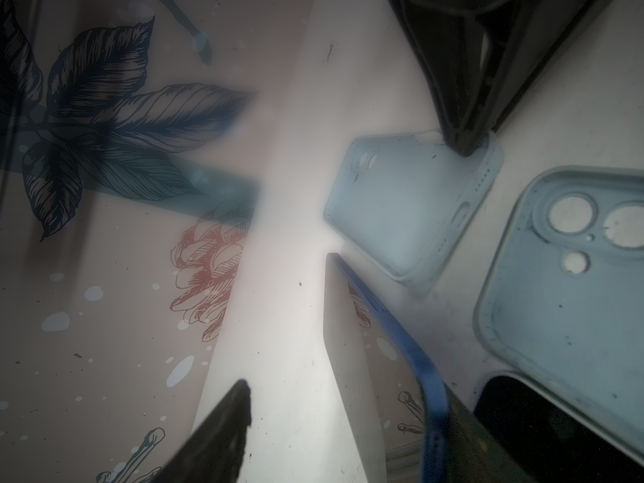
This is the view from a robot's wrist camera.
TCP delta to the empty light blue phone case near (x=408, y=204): 4.7 cm to the right, 2.7 cm up and 10.0 cm forward
